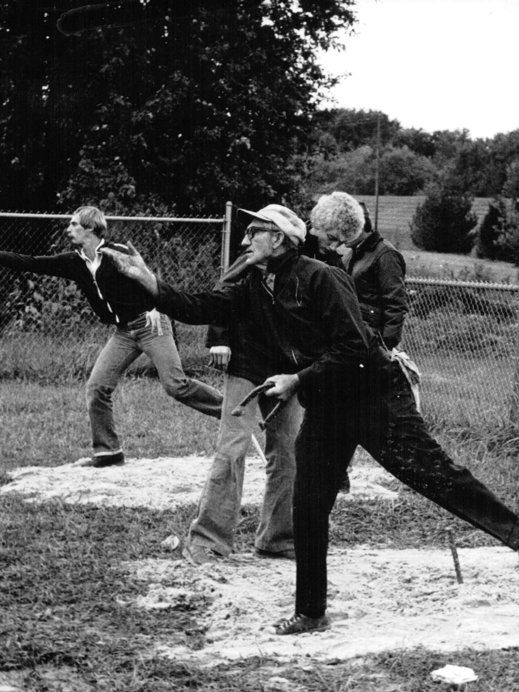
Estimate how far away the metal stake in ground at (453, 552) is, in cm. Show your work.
Edges: (448, 526), (460, 584)
Real size ≈ 29.4 cm
Size in pixels = √((460 − 448)² + (584 − 526)²) = 59 px
Focal length ≈ 1150 px
Distance = focal length × real size ÷ size in pixels = 1150 × 29.4 ÷ 59 = 573.1 cm
